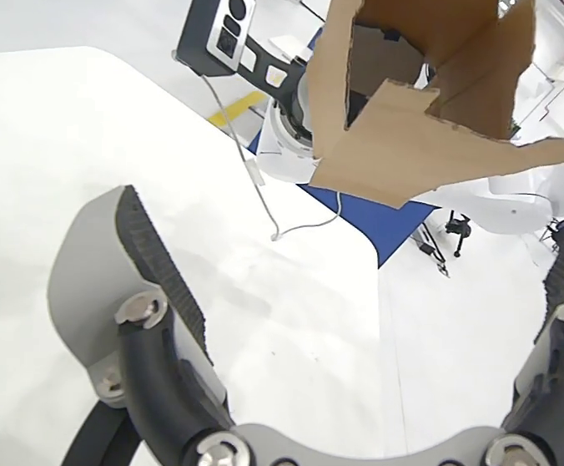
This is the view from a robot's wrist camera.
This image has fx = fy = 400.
<question>Between the surface at (124, 450) and the surface at (104, 160), what's the distance? Reply in plain English.</question>
<answer>approx 18 inches</answer>
<question>Estimate the distance between the camera and the surface at (427, 377). Reply in plain English.</question>
<answer>I'd estimate 79 inches.</answer>
<question>At what distance from the camera does the surface at (215, 29) appear? Reply in plain English.</question>
<answer>Somewhere near 11 inches.</answer>
<question>Do you think the surface at (104, 160) or the surface at (497, 446) is closer to the camera? Reply in plain English.</question>
<answer>The surface at (497, 446), it seems.</answer>
<question>Give an estimate of the distance between the surface at (128, 327) and the surface at (159, 440). Reply in plain English.</question>
<answer>The distance is about 1 inch.</answer>
